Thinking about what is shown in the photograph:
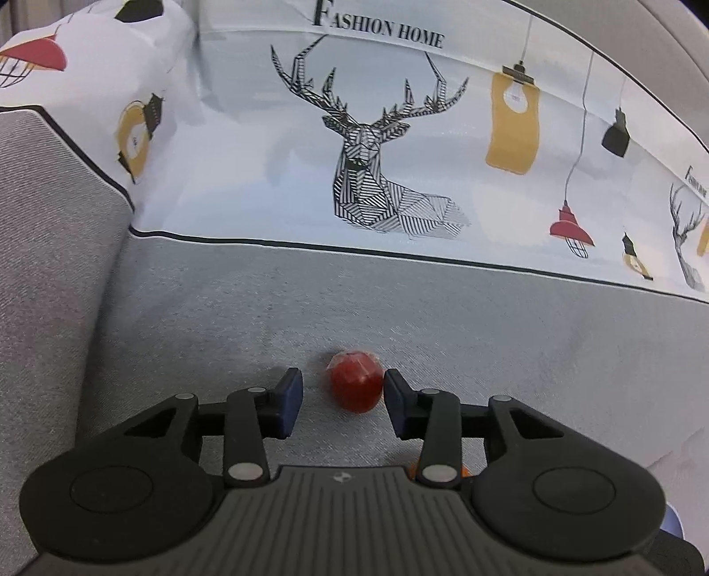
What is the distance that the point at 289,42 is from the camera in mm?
233

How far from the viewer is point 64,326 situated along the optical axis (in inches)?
4.73

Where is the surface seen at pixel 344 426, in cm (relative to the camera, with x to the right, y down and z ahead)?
(0.0, 6.8, 16.6)

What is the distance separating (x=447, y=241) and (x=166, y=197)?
236 mm

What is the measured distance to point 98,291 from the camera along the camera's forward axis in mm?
159

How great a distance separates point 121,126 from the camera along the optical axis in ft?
0.518

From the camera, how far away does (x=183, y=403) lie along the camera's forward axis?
8.6 centimetres

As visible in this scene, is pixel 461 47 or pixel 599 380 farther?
pixel 461 47

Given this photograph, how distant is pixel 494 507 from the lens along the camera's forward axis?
0.048 meters

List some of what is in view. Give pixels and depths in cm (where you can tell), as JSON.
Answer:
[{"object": "printed backrest cover", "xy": [377, 146], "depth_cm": 28.1}, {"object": "grey armrest", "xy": [40, 266]}, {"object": "printed cushion", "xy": [89, 53]}, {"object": "grey sofa seat", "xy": [488, 332], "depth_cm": 21.6}, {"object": "small red fruit", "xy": [356, 382], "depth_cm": 14.3}]

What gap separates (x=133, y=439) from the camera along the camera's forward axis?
0.209 ft

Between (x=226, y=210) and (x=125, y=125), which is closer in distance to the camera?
(x=125, y=125)

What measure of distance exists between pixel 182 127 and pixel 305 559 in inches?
12.78

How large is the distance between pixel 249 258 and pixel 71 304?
0.124m

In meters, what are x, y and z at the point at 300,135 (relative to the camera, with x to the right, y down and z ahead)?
(-0.041, -0.151, 0.278)

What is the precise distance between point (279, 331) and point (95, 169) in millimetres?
153

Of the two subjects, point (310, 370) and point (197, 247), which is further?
point (197, 247)

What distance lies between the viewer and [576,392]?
0.195m
